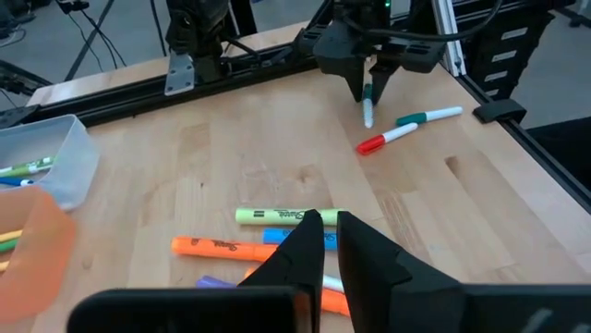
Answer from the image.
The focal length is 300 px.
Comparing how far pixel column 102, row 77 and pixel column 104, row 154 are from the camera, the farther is pixel column 102, row 77.
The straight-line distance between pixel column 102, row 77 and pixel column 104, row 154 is 24 cm.
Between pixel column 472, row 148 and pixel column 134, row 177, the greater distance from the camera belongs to pixel column 134, row 177.
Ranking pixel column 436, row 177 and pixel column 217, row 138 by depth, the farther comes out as pixel column 217, row 138.
